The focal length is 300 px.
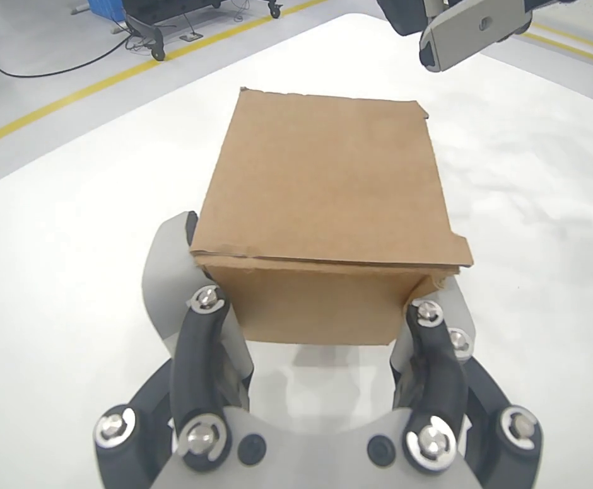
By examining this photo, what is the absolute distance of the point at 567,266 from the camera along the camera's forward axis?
0.730 feet

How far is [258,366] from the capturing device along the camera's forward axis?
183mm

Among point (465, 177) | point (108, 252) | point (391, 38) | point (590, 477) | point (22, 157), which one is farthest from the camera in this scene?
point (22, 157)

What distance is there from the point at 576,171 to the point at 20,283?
508mm

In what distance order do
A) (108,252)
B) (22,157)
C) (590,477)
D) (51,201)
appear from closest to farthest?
(590,477) → (108,252) → (51,201) → (22,157)

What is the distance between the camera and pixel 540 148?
30.9cm

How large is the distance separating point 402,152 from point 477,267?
0.523ft

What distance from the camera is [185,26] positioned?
6.718 ft

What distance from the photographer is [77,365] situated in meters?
0.183

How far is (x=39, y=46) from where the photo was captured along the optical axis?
6.388ft

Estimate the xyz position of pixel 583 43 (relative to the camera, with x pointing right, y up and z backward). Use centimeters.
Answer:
(210.2, 148.1, -187.7)

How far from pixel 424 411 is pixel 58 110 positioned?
195.2cm

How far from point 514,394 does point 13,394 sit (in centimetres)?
29.5

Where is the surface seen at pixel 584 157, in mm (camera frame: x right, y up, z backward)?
(326, 98, -301)

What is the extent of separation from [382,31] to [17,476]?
645mm

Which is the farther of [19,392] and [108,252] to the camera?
[108,252]

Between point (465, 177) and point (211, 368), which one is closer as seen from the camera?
point (211, 368)

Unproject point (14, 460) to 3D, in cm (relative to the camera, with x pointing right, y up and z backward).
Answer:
(-14.7, -11.3, -15.4)

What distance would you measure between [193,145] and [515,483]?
31.9cm

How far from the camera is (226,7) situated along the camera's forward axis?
2290 millimetres

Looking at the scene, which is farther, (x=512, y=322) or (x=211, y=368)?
(x=512, y=322)

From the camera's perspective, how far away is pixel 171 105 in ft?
1.114

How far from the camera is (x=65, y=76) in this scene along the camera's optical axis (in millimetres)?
1674
